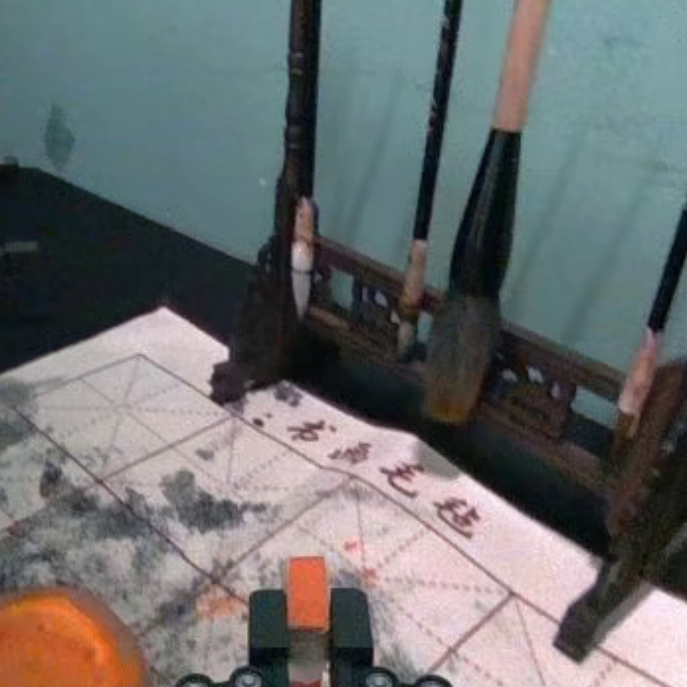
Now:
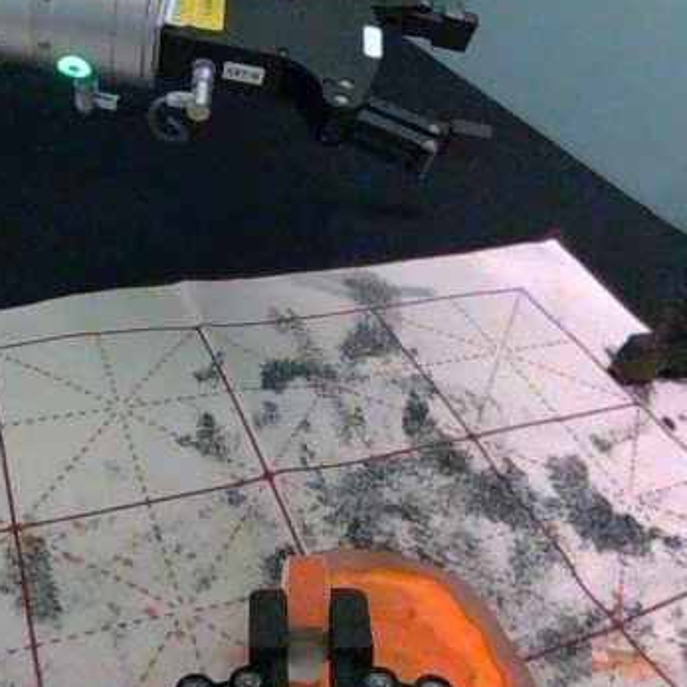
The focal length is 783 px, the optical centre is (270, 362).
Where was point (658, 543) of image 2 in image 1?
[248, 513]
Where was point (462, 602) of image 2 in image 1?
[78, 604]
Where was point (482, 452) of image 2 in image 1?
[107, 490]
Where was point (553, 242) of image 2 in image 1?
[163, 309]
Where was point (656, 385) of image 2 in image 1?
[248, 396]
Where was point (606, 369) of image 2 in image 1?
[209, 396]
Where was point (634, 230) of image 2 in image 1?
[232, 282]
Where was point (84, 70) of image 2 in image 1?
out of view
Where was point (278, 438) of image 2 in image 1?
out of view
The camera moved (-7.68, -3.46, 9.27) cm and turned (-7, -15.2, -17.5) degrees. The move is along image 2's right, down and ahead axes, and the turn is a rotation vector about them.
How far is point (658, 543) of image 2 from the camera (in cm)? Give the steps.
Same point in image 1: (248, 513)
Lens distortion: small
Without the rotation = (248, 513) rotated by (7, 15.2, 17.5) degrees = (424, 437)
Shift in x = 424 − 658 = -234 px
Pixels from centre = 424 − 270 = 154 px
Depth = (focal length × move right − pixels from centre × move ahead) / shift = (783 × (-7.68) − 154 × 9.27) / (-234) = (-6013.44 − 1427.58) / (-234) = -7441.02 / (-234) = 31.8 cm
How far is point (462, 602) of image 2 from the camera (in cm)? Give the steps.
Same point in image 1: (78, 604)
Lens distortion: small
Without the rotation = (78, 604) rotated by (7, 15.2, 17.5) degrees = (243, 463)
Shift in x = 243 − 462 = -219 px
Pixels from centre = 243 − 270 = -27 px
Depth = (focal length × move right − pixels from centre × move ahead) / shift = (783 × (-7.68) − (-27) × 9.27) / (-219) = (-6013.44 − (-250.29)) / (-219) = -5763.15 / (-219) = 26.3 cm
